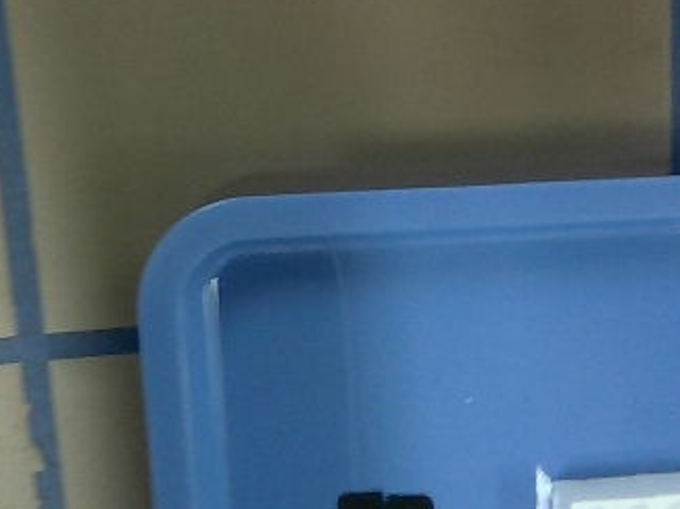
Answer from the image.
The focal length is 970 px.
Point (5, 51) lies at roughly 318 mm from the camera.
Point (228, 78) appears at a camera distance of 331 mm.
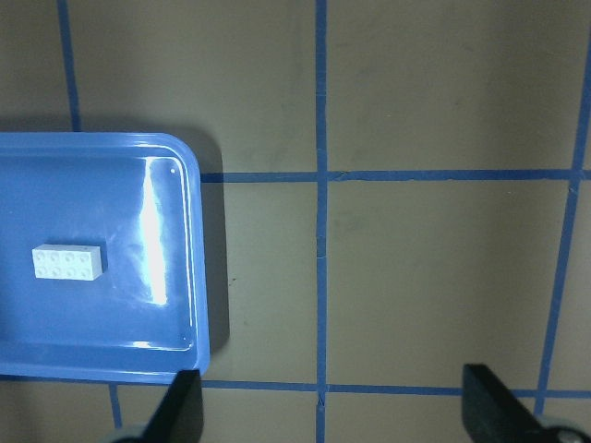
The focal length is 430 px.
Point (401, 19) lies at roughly 381 mm from the camera.
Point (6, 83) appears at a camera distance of 423 mm.
